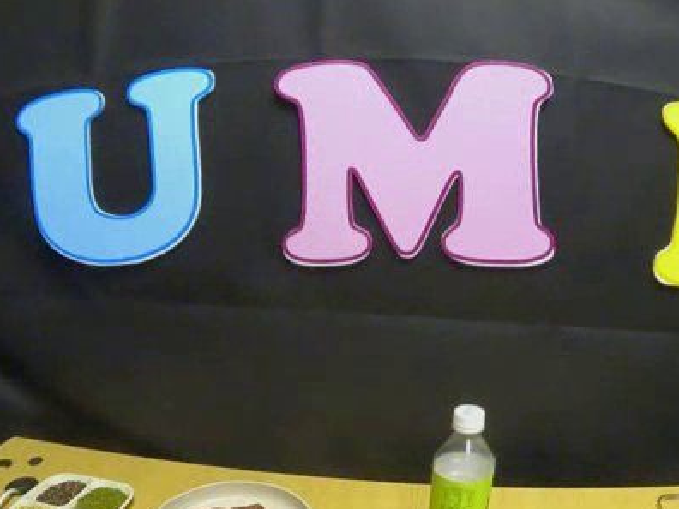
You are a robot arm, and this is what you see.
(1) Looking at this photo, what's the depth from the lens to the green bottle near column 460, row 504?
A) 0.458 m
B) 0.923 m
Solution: A
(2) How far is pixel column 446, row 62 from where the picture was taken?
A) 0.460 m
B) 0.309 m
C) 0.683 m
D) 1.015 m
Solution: C
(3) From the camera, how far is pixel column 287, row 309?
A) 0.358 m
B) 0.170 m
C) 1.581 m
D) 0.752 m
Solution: D
